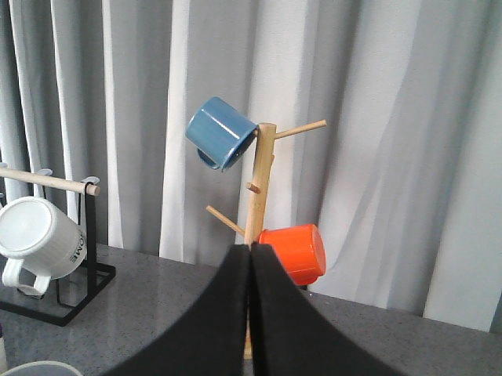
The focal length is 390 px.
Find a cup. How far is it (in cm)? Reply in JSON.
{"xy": [42, 242], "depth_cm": 45.9}
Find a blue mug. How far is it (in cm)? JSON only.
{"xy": [220, 132], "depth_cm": 45.3}
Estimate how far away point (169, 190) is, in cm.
64.9
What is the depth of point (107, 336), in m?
0.50
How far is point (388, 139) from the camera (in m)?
0.53
